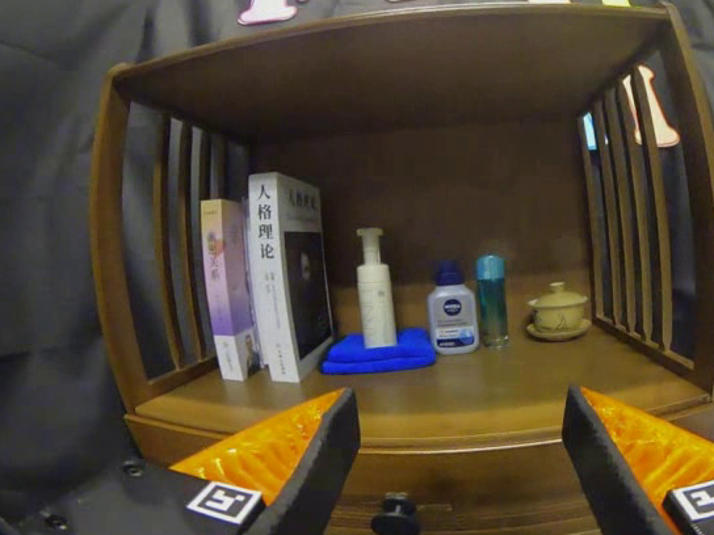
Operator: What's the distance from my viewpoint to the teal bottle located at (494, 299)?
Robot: The teal bottle located at (494, 299) sits about 52.8 centimeters away.
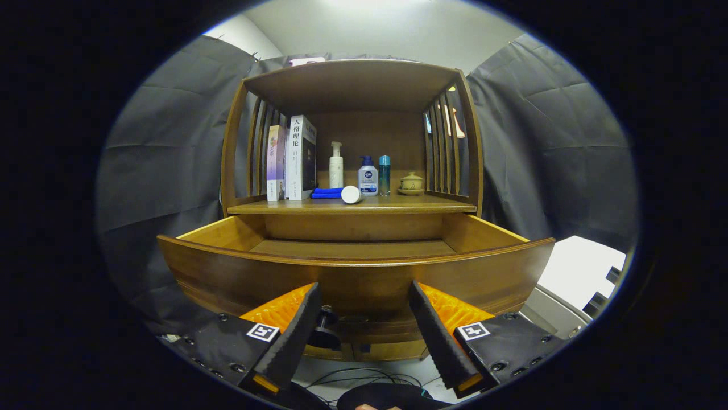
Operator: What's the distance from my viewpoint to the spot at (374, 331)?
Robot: The spot at (374, 331) sits about 14.5 centimeters away.
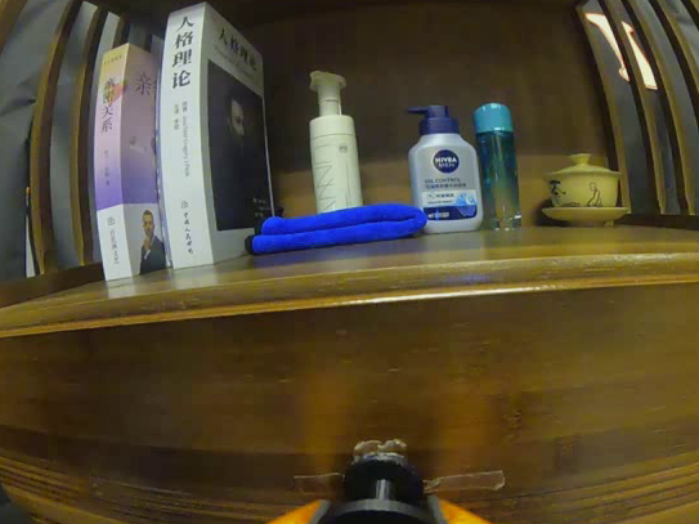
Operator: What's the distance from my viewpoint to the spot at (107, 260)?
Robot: The spot at (107, 260) sits about 29.6 centimeters away.
